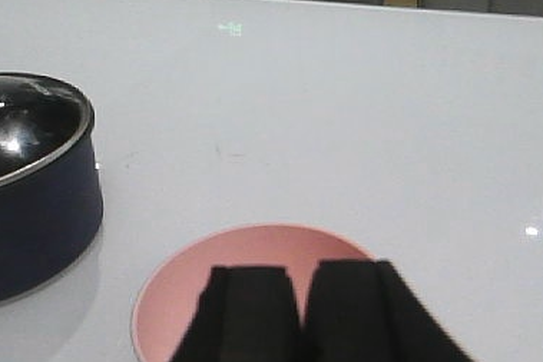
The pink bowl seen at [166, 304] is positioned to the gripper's left.
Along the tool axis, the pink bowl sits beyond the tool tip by 22.1 cm.
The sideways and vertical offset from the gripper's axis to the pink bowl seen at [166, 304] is 6.8 cm to the left and 15.2 cm down.
